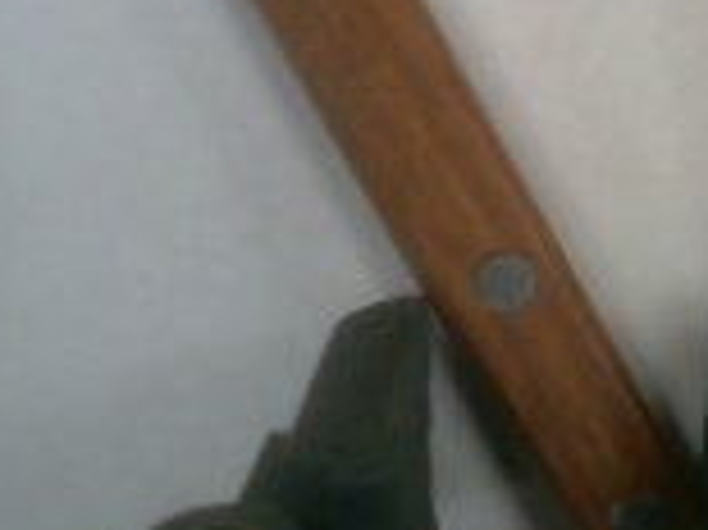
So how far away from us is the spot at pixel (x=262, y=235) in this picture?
0.113 m
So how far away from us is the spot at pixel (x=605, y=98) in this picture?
0.110 m
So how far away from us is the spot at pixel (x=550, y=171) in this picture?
0.110 m
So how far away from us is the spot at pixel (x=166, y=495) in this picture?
0.113 m
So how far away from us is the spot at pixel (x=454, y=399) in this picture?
0.109 m
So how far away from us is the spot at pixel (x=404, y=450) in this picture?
0.071 m
